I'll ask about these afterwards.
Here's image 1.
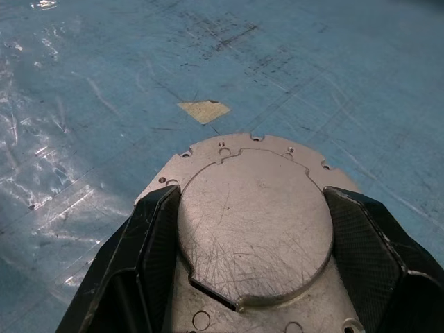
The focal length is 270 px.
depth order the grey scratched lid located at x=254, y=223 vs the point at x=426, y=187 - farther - the point at x=426, y=187
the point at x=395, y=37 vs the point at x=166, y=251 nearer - the point at x=166, y=251
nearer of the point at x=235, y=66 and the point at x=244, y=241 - the point at x=244, y=241
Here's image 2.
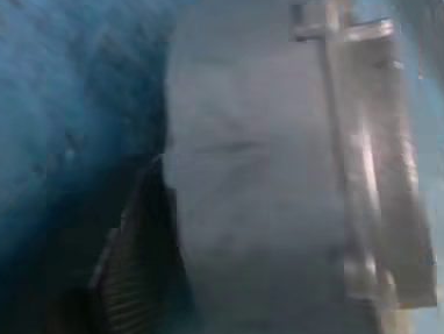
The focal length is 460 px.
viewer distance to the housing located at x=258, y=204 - 0.066 m
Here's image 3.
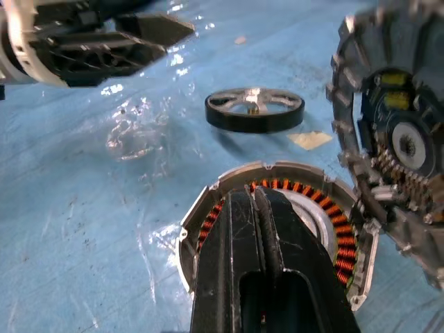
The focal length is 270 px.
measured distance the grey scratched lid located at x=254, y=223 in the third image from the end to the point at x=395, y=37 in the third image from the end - 0.257 m
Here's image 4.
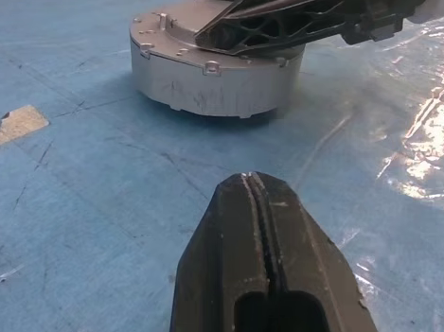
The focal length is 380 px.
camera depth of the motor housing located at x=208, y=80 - 0.168 m
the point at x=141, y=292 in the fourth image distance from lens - 0.113 m
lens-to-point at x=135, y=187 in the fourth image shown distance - 0.149 m
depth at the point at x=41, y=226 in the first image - 0.139 m
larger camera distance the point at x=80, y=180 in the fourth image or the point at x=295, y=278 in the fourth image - the point at x=80, y=180 in the fourth image
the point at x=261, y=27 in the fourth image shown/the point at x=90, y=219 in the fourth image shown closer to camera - the point at x=90, y=219 in the fourth image shown
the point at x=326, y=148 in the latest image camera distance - 0.185 m
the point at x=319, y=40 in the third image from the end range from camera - 0.066 m
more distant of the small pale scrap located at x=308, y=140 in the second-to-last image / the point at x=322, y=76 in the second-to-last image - the point at x=322, y=76 in the second-to-last image
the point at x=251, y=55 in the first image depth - 0.225 m
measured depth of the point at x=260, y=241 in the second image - 0.066 m
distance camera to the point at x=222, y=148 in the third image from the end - 0.069 m
